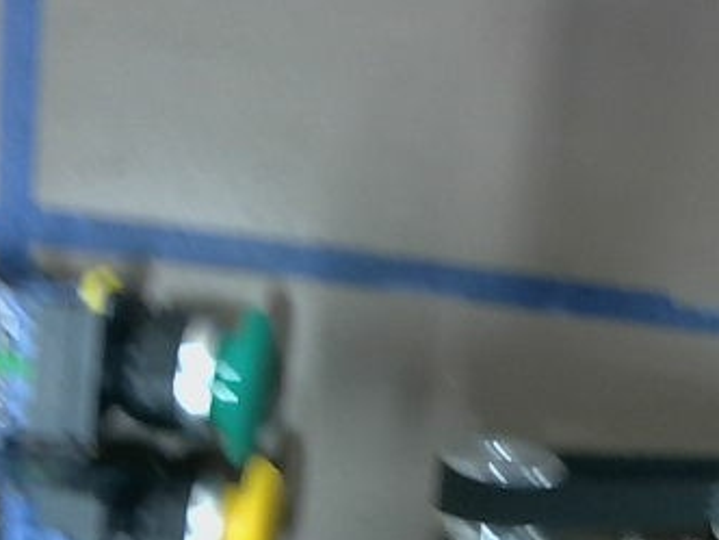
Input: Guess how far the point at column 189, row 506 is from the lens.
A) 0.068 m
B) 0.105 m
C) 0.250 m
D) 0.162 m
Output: C) 0.250 m
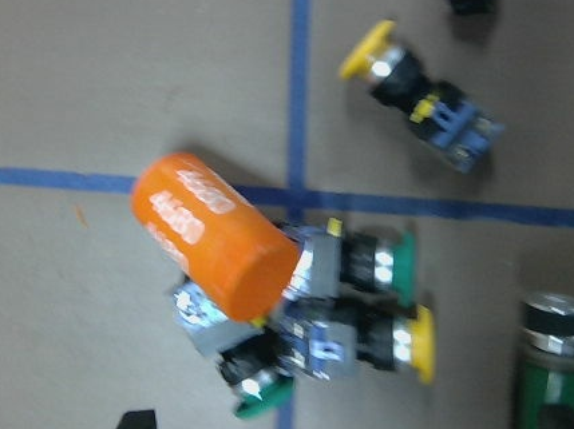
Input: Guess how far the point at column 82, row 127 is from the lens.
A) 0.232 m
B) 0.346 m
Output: B) 0.346 m
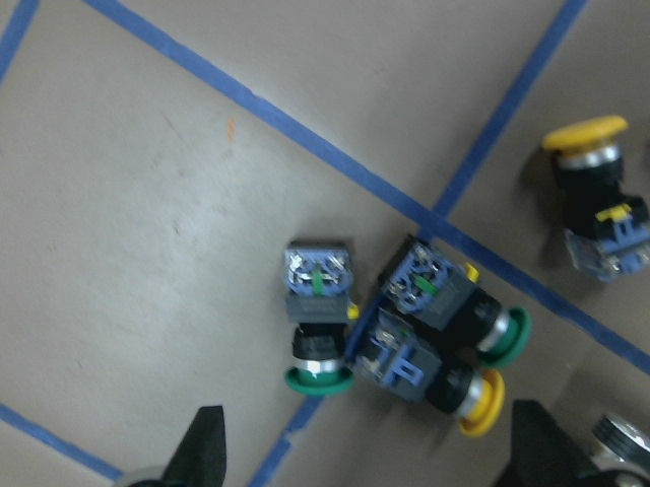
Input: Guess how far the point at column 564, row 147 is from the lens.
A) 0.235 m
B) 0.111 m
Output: A) 0.235 m
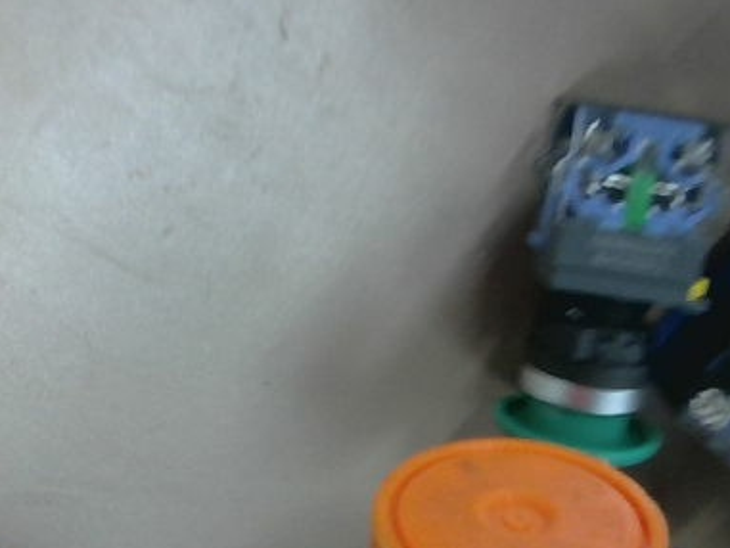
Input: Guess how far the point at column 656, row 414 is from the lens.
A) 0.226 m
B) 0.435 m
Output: A) 0.226 m
